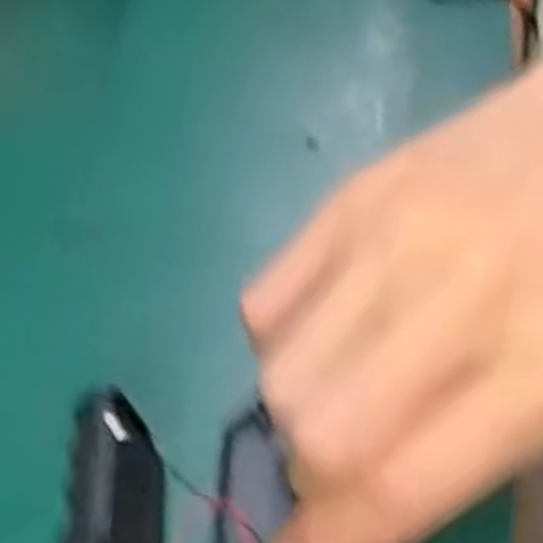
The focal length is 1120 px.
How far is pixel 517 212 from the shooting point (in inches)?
10.14

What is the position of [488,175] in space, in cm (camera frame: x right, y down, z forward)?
(5.0, -2.2, 26.5)

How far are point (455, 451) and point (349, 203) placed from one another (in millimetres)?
67

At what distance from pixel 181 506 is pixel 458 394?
9.1cm

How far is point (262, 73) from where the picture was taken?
39.1cm

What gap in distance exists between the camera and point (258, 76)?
0.391 m

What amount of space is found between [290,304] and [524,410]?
6.2 cm

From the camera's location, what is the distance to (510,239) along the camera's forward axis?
25.4 centimetres

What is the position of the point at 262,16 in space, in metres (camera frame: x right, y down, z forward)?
(-0.003, -0.090, 0.397)

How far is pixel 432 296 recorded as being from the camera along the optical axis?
0.254 meters

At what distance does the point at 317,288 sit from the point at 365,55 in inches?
5.29

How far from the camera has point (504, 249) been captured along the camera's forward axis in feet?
0.830

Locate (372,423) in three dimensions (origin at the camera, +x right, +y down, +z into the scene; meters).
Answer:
(0.023, 0.034, 0.256)

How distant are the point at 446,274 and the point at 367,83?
139mm

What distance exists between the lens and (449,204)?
0.263 meters

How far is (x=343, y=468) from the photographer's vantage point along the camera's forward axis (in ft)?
0.852

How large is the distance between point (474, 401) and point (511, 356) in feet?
0.042

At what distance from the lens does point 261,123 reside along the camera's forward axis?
0.386 metres
